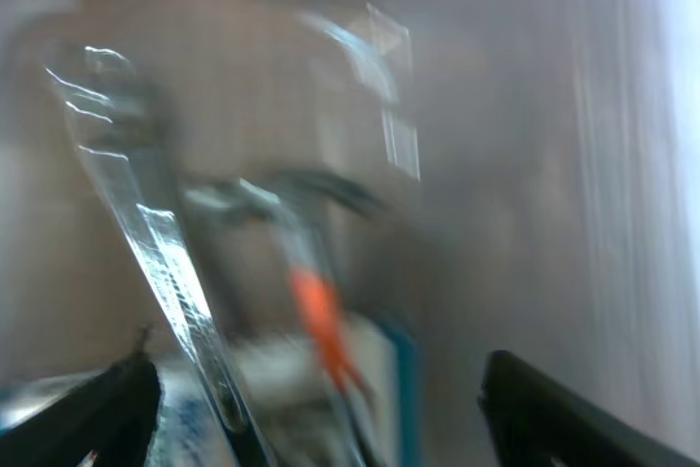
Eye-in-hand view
<question>Find the gripper displacement, left-right and up-down in the camera view, that aligns it with the shiny wrench near 154,247. Report lengths in inches.</question>
<answer>Left by 2.3 inches, then up by 0.2 inches</answer>
<question>Along the line the hand is pointing, how far ahead of the fingertips does the shiny wrench near 154,247 lie in inches?</question>
<answer>2.3 inches</answer>
